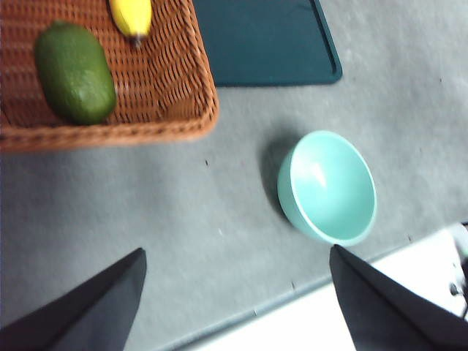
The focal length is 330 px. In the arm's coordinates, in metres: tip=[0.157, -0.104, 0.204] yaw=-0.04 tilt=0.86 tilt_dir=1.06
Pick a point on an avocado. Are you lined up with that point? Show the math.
Avocado: pixel (75, 77)
Where the gripper would land if lowered straight down: (136, 287)
Gap right in the image ~ -0.072 m
Gap up in the image ~ 0.138 m
Image right, in the arm's axes = (cos(yaw), sin(yaw)) = (cos(-0.04), sin(-0.04)) = (0.999, -0.040)
Image up, in the arm's axes = (-sin(yaw), cos(yaw)) = (0.040, 0.999)
Move = gap right * image right + gap up * image up = -0.072 * (0.999, -0.040) + 0.138 * (0.040, 0.999) = (-0.066, 0.141) m
Target = tip + move = (0.157, -0.104) + (-0.066, 0.141) = (0.091, 0.037) m
Distance to move = sqrt((-0.066)**2 + 0.141**2) = 0.156 m
Lined up (within 0.02 m)? 0.156 >= 0.02, so no
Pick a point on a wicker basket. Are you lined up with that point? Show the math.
Wicker basket: pixel (163, 80)
Where the gripper would land if lowered straight down: (136, 287)
Gap right in the image ~ -0.002 m
Gap up in the image ~ 0.188 m
Image right, in the arm's axes = (cos(yaw), sin(yaw)) = (cos(-0.04), sin(-0.04)) = (0.999, -0.040)
Image up, in the arm's axes = (-sin(yaw), cos(yaw)) = (0.040, 0.999)
Move = gap right * image right + gap up * image up = -0.002 * (0.999, -0.040) + 0.188 * (0.040, 0.999) = (0.006, 0.188) m
Target = tip + move = (0.157, -0.104) + (0.006, 0.188) = (0.163, 0.084) m
Distance to move = sqrt(0.006**2 + 0.188**2) = 0.188 m
Lined up (within 0.02 m)? 0.188 >= 0.02, so no
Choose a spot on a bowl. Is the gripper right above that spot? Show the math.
Bowl: pixel (327, 197)
Where the gripper would land if lowered straight down: (136, 287)
Gap right in the image ~ 0.214 m
Gap up in the image ~ 0.108 m
Image right, in the arm's axes = (cos(yaw), sin(yaw)) = (cos(-0.04), sin(-0.04)) = (0.999, -0.040)
Image up, in the arm's axes = (-sin(yaw), cos(yaw)) = (0.040, 0.999)
Move = gap right * image right + gap up * image up = 0.214 * (0.999, -0.040) + 0.108 * (0.040, 0.999) = (0.218, 0.099) m
Target = tip + move = (0.157, -0.104) + (0.218, 0.099) = (0.375, -0.005) m
Distance to move = sqrt(0.218**2 + 0.099**2) = 0.239 m
Lined up (within 0.02 m)? 0.239 >= 0.02, so no
